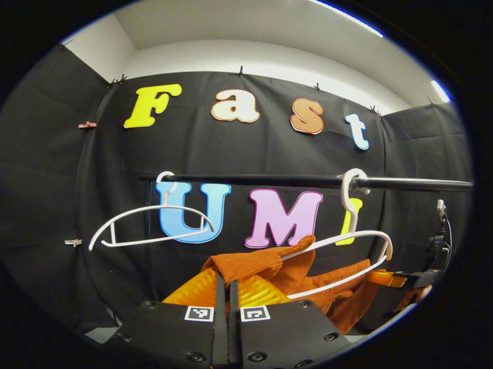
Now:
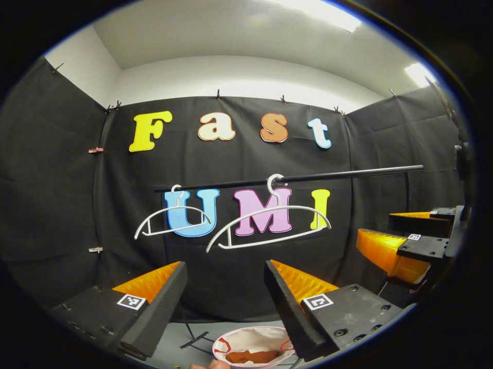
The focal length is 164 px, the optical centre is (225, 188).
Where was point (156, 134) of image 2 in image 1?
[159, 109]
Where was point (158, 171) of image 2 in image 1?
[154, 153]
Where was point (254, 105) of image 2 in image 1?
[285, 87]
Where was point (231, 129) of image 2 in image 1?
[255, 110]
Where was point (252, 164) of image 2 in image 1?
[277, 156]
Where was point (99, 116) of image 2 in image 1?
[98, 90]
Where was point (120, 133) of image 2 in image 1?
[118, 107]
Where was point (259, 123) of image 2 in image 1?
[290, 108]
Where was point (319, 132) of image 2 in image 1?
[357, 129]
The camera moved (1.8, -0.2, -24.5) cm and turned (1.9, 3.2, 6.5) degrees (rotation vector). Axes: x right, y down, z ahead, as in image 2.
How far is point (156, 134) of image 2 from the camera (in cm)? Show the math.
Same point in image 1: (159, 109)
Lens distortion: too large to triangulate
Estimated depth ≈ 96.0 cm
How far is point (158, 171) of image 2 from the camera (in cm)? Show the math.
Same point in image 1: (154, 153)
Lens distortion: too large to triangulate
Estimated depth ≈ 94.8 cm
